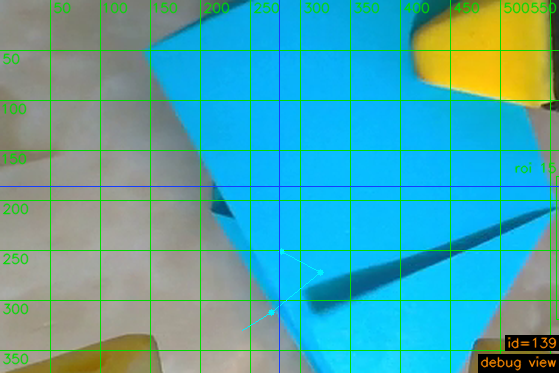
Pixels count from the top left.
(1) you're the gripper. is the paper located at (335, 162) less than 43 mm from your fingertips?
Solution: no
